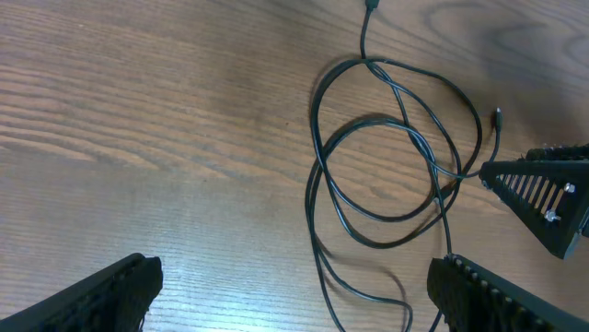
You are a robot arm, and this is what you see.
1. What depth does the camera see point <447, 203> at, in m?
Its depth is about 0.385 m.
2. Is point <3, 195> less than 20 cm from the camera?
No.
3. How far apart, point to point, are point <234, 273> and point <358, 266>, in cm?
Close to 14.4 cm.
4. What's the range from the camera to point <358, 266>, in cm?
35.3 cm, roughly.
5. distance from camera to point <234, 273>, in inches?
12.7 in or so.
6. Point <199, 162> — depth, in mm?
It's roughly 321 mm from the lens.
